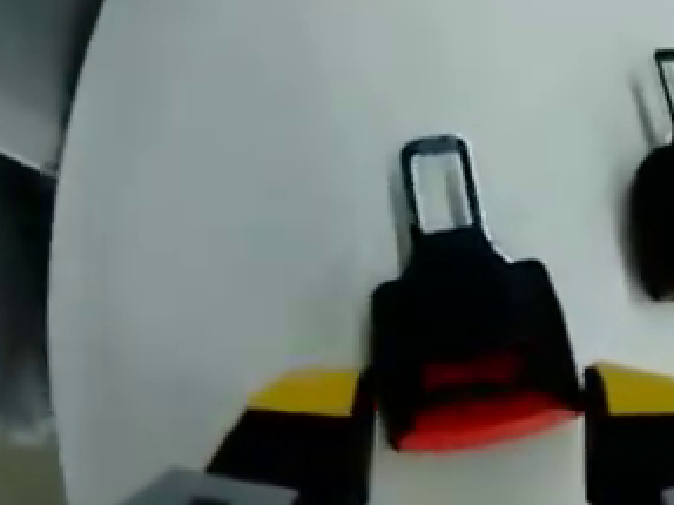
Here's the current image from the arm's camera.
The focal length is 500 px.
Query: Tell me how far into the scene the surface at (294, 66) sits, measured from the camera. Report lengths in centimetres. Tell me briefly.
Result: It's roughly 17.1 centimeters from the lens.
Query: please estimate depth for the surface at (182, 217)
Report lengths in centimetres. Tell me briefly.
Result: It's 16.5 centimeters away.
Query: Looking at this photo, what's the depth of the surface at (628, 243)? Report lengths in centimetres. Tell me briefly.
Result: About 13.5 centimeters.
Query: Looking at this photo, what's the depth of the surface at (189, 142)? Report lengths in centimetres. Tell me briefly.
Result: The depth is 17.2 centimeters.
Query: Say the depth of the surface at (468, 130). Report lengths in centimetres. Tell me briefly.
Result: 15.3 centimeters.
Query: What's the spatial distance between the surface at (294, 66) and the surface at (189, 142)? Report lengths in centimetres. Tell me briefly.
Result: Close to 4.7 centimeters.
Query: Give me the depth of the surface at (280, 137). Report lengths in centimetres. Tell me briefly.
Result: That's 16.5 centimeters.
Query: Estimate how far the surface at (468, 130) lies from the surface at (628, 243) in the physical scene. Report lengths in centimetres. Tell me briefly.
Result: My estimate is 6.4 centimeters.
